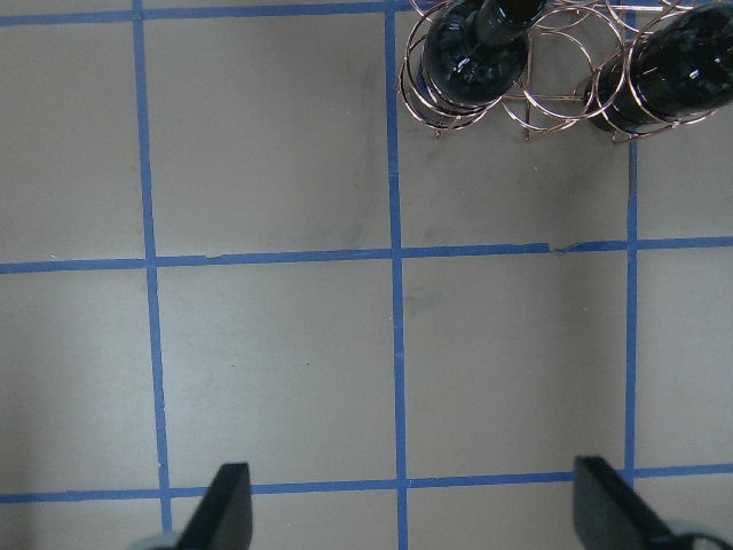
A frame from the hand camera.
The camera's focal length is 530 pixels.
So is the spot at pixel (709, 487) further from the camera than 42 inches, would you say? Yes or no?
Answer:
No
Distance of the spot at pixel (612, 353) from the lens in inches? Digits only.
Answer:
21.4
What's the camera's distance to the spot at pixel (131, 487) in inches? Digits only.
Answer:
21.5
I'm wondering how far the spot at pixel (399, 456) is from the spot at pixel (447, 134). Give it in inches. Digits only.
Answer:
13.0
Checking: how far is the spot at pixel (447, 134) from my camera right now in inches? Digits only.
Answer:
20.5
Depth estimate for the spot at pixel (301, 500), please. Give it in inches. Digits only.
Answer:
21.6
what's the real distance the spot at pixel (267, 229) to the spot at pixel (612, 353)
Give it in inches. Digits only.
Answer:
14.7
